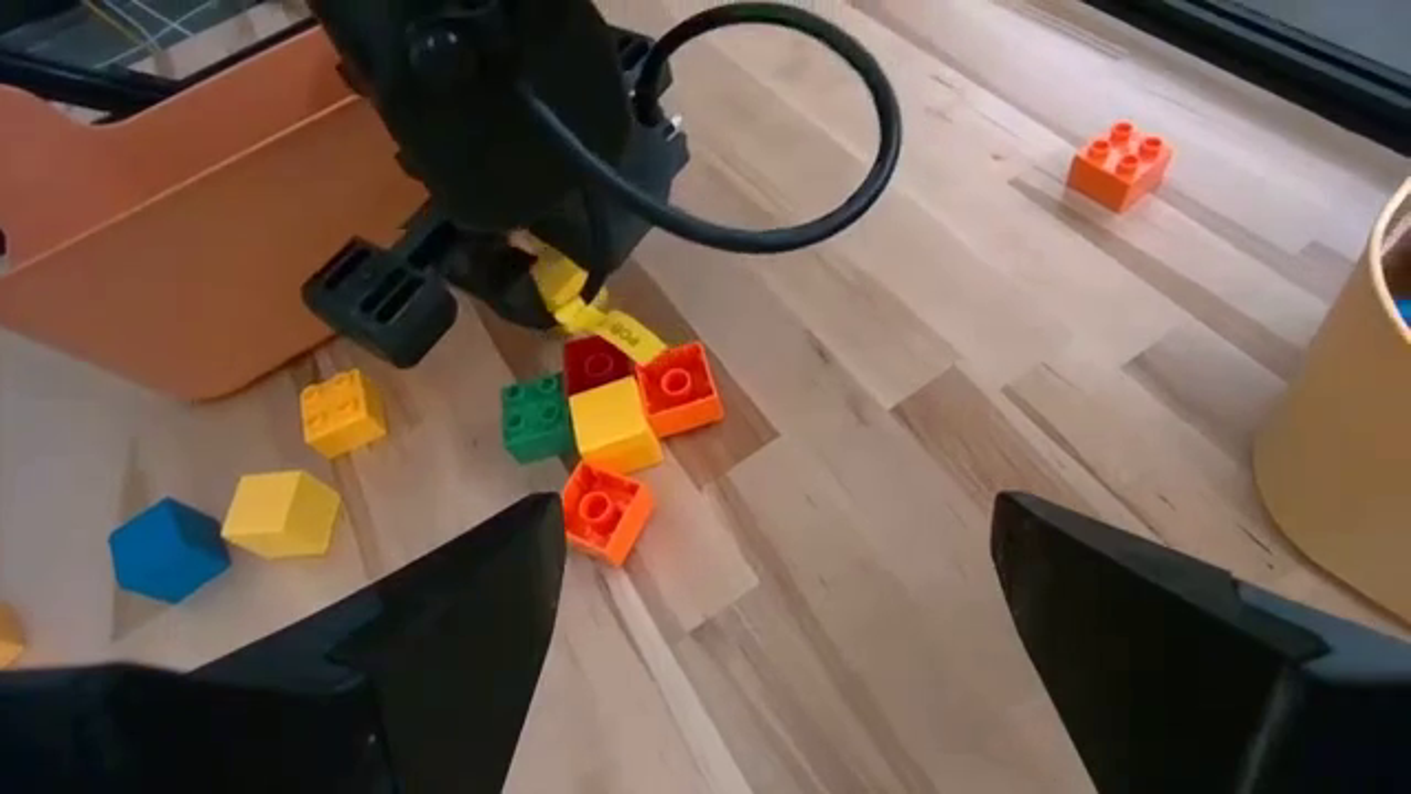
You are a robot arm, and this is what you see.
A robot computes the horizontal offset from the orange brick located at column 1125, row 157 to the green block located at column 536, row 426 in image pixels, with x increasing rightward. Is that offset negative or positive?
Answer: Negative
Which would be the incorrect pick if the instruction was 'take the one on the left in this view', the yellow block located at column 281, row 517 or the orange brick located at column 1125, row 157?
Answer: The orange brick
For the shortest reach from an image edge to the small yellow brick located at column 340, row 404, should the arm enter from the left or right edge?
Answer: Left
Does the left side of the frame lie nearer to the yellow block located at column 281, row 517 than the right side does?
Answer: Yes
